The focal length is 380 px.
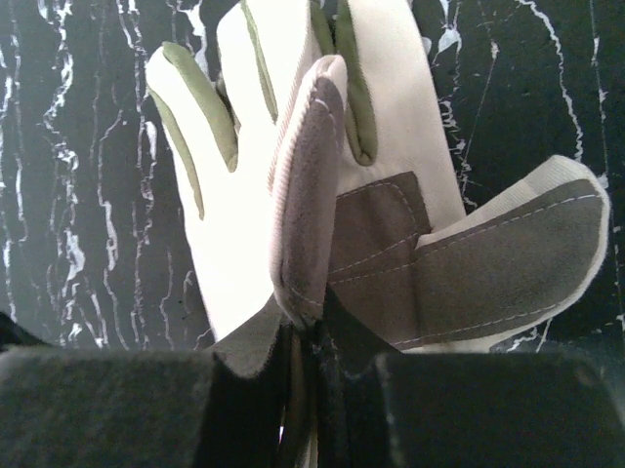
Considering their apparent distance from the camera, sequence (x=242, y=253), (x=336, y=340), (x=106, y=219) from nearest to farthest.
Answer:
(x=336, y=340)
(x=242, y=253)
(x=106, y=219)

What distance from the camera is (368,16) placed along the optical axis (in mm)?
169

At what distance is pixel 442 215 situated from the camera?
16.0cm

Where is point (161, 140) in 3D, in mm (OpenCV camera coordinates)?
(-101, -65, 254)

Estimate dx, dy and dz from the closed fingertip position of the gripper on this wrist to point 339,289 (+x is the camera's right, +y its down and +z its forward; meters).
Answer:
(0.014, 0.003, 0.023)

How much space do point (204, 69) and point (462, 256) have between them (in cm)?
18.6

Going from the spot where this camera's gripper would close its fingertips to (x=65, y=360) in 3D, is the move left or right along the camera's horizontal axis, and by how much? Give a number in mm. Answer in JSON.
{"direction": "left", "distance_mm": 19}

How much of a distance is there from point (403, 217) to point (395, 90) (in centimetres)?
5.6

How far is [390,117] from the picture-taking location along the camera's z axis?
0.167 meters

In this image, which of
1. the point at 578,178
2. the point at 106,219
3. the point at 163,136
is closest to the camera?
the point at 578,178

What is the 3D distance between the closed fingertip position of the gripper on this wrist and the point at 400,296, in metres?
0.044

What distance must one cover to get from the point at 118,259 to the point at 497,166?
0.847 feet

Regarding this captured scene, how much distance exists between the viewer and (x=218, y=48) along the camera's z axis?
22.6 cm

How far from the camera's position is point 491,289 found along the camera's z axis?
150mm

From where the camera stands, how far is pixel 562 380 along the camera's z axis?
0.032 metres

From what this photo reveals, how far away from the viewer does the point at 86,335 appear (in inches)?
12.12

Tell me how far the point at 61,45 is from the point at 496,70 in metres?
0.341

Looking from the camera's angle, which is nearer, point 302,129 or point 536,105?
point 302,129

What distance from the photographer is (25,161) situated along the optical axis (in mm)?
353

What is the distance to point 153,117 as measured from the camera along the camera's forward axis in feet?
0.845

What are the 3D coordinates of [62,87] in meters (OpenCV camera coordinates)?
(-0.209, -0.126, 0.316)

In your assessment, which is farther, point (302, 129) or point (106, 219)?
point (106, 219)

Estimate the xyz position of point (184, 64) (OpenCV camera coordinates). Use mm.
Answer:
(-66, -89, 195)

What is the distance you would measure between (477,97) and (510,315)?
88mm

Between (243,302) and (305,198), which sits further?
(243,302)

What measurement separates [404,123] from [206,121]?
0.097 meters

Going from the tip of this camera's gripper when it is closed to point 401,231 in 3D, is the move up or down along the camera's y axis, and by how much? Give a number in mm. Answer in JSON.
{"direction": "up", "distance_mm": 22}
